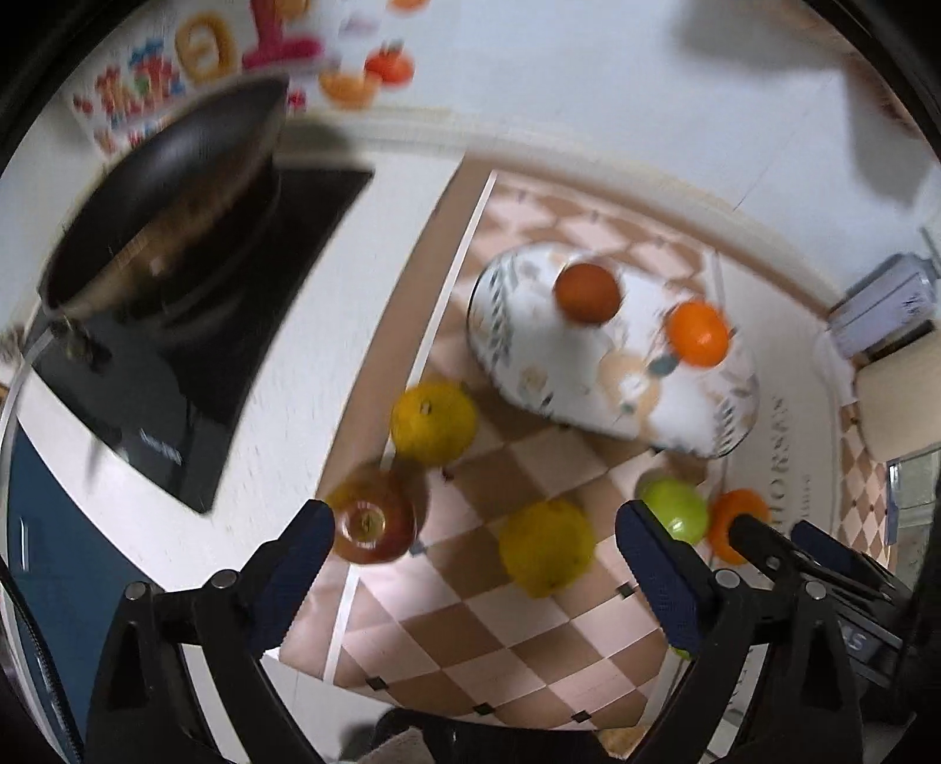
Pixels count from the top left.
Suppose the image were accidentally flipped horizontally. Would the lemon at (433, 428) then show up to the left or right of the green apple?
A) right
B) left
A
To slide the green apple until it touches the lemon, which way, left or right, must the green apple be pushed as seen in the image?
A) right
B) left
B
